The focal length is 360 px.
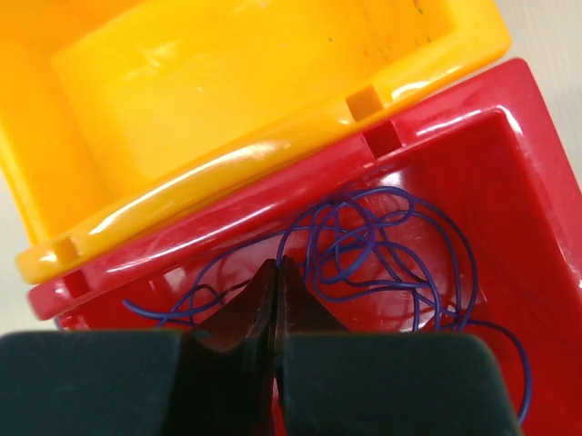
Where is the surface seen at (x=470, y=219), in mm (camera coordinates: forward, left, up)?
(132, -66, 0)

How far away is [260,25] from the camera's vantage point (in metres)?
0.16

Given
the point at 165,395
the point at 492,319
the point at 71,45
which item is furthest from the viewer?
the point at 71,45

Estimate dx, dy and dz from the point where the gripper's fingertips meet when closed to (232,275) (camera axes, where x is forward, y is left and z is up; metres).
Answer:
(0.019, 0.023, -0.007)

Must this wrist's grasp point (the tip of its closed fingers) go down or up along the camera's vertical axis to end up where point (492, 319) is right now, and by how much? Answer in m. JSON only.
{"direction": "down", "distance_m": 0.022}

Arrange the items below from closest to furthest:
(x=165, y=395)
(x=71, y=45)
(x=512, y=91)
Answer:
1. (x=165, y=395)
2. (x=512, y=91)
3. (x=71, y=45)

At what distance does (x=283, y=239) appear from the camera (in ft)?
0.52

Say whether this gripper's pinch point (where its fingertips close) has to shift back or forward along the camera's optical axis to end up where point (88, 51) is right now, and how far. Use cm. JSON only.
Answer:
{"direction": "forward", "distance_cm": 1.9}

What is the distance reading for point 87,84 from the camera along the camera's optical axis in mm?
170

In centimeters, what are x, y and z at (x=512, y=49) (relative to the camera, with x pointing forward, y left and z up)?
(14.5, -9.0, 7.0)

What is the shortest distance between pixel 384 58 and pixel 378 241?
76 millimetres

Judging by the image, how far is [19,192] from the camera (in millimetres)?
135

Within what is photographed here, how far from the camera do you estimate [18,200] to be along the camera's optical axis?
135mm

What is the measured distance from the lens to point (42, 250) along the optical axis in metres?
0.10

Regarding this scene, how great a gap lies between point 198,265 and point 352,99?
11.5 cm

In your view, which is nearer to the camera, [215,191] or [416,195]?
[215,191]

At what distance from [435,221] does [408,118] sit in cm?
7.9

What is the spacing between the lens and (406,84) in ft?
0.27

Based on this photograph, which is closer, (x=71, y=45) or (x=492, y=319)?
(x=492, y=319)

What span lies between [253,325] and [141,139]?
4.89 inches

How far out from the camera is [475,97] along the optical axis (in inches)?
3.27

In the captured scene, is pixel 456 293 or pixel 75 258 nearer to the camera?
pixel 75 258

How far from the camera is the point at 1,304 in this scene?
0.631 feet

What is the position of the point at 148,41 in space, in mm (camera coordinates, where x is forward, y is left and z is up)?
(164, 66, 83)

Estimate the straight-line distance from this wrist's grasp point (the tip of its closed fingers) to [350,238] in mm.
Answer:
33

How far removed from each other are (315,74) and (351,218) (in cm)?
6.4
